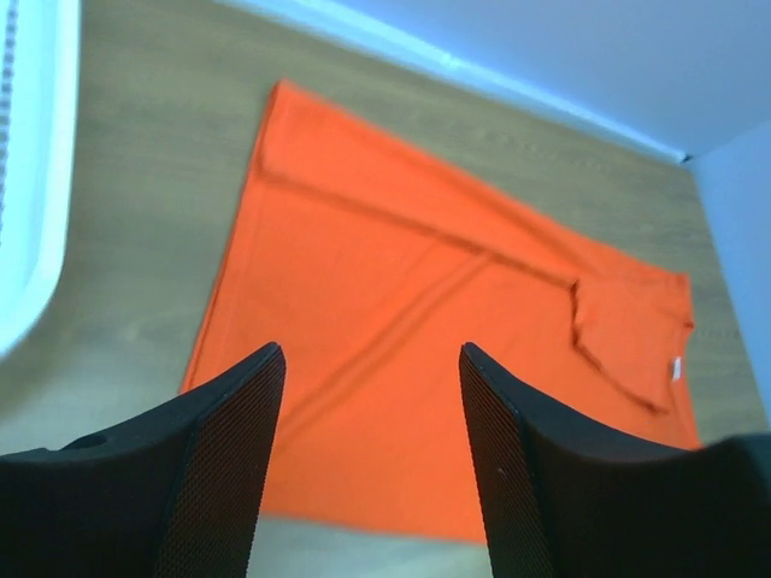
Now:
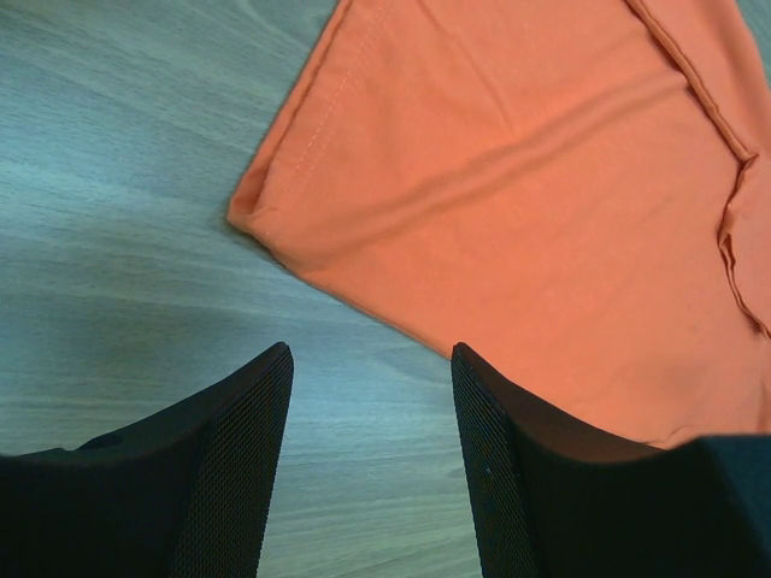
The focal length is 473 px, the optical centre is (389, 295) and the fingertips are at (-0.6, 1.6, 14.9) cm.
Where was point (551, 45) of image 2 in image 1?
[367, 275]
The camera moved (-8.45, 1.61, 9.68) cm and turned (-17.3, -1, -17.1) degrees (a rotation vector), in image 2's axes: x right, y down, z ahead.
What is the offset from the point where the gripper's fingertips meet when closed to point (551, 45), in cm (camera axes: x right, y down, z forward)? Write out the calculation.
In image 1: (367, 275)
Lens distortion: small
Corrected for the turn = (367, 275) rotated by (17.3, 1, 17.1) degrees = (404, 123)
Disparity in x = 404 - 551 = -147 px
Pixels from centre = 404 - 389 = 15 px
Depth = (focal length × move right - pixels from centre × move ahead) / disparity = (473 × (-8.45) - 15 × 9.68) / (-147) = (-3996.85 - 145.2) / (-147) = -4142.05 / (-147) = 28.2 cm
Right of the camera ≈ 9.8 cm
Down from the camera ≈ -15.1 cm
From the fingertips = (right, down, depth) - fingertips = (9.8, -15.1, 28.2) - (-0.6, 1.6, 14.9) = (10.4, -16.7, 13.3) cm
Between the fingers? no
